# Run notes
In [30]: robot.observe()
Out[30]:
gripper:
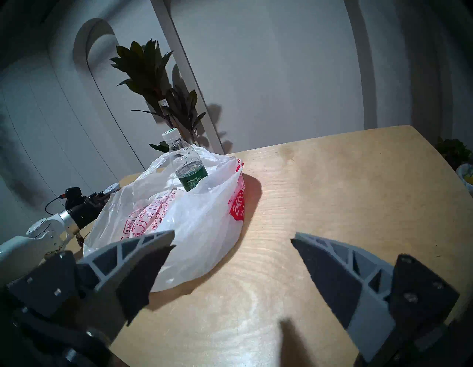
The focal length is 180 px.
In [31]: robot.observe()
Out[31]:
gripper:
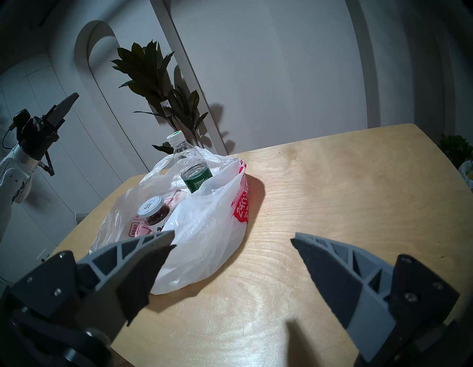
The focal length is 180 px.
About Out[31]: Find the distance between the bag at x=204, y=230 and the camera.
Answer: roughly 27.3 cm
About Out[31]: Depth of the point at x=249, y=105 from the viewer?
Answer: roughly 159.6 cm
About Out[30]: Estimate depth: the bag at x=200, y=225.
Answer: roughly 27.2 cm
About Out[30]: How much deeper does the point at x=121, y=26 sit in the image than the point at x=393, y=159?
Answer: roughly 93.6 cm
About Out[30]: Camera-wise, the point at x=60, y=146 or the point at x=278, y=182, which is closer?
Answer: the point at x=278, y=182
